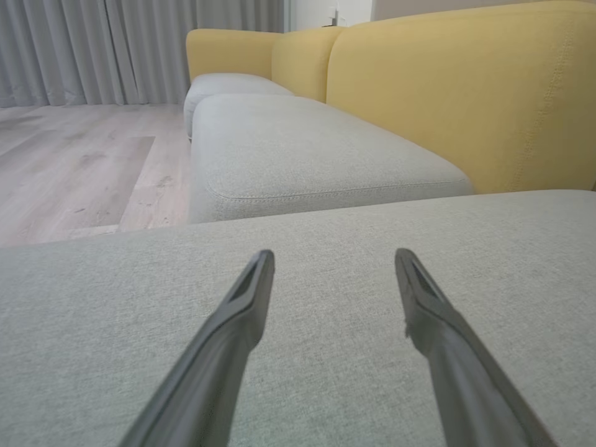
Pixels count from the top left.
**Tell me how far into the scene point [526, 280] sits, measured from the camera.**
217 mm

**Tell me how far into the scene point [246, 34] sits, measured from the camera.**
2487 mm

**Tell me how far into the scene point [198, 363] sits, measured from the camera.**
64 mm

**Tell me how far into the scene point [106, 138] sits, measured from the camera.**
1986 mm

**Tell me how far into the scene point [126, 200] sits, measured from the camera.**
1226 mm

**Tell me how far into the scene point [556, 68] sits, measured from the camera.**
484 mm

